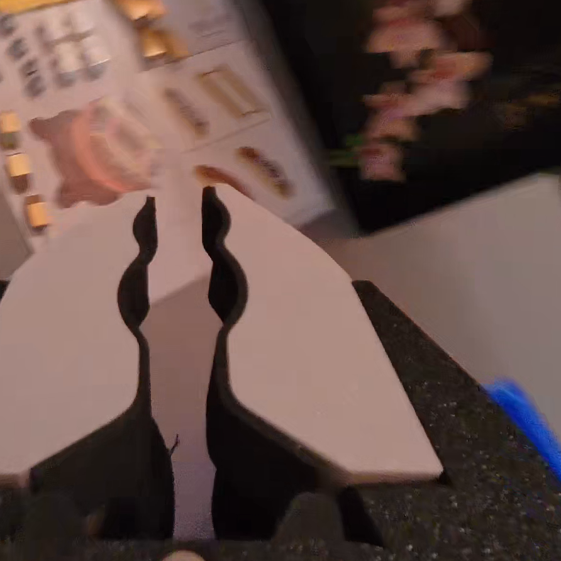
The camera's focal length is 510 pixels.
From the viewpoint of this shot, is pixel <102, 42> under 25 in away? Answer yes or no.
yes
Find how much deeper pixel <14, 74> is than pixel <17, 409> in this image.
roughly 7 in
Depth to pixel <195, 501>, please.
roughly 10 in
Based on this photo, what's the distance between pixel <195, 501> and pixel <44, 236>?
roughly 6 in
